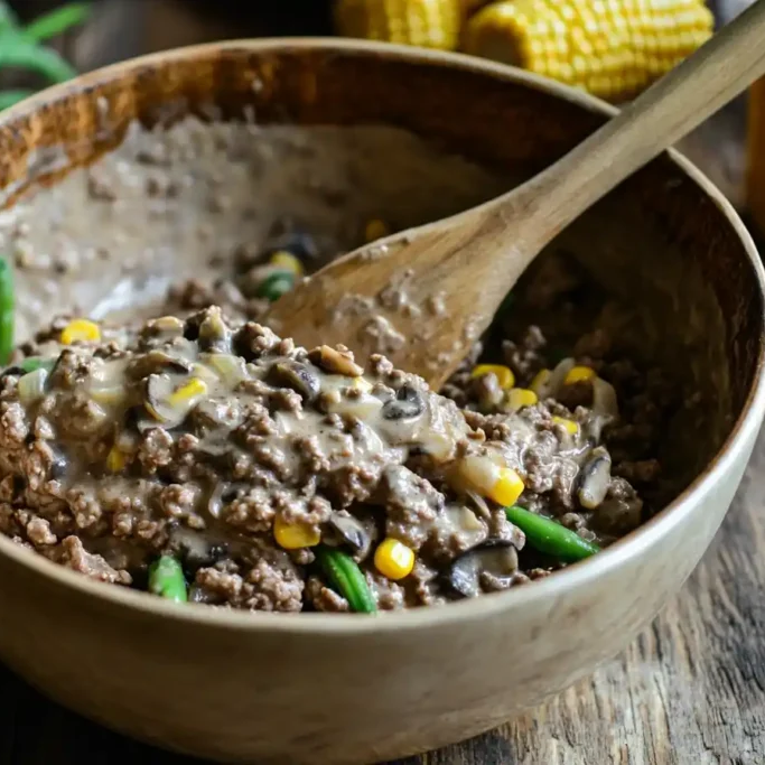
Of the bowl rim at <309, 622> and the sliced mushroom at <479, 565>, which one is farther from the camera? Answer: sliced mushroom
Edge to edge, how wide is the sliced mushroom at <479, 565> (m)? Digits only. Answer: 0.010
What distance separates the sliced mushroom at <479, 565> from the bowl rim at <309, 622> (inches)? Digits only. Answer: 2.8
